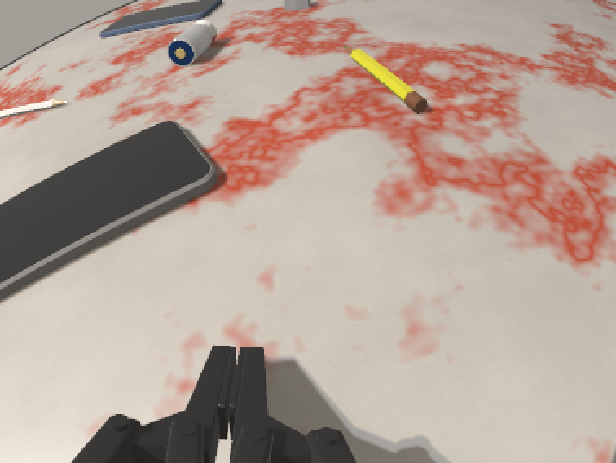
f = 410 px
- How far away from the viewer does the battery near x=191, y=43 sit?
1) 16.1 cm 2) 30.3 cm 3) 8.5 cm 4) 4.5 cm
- 2) 30.3 cm
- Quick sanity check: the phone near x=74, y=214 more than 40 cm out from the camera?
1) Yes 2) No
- 2) No
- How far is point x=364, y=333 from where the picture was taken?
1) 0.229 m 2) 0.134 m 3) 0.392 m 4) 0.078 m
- 2) 0.134 m
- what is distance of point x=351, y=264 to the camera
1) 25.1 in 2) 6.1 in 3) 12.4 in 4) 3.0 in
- 2) 6.1 in
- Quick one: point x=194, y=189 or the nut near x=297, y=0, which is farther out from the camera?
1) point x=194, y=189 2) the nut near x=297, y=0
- 2) the nut near x=297, y=0
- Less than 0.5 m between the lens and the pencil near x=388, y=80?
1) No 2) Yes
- 2) Yes
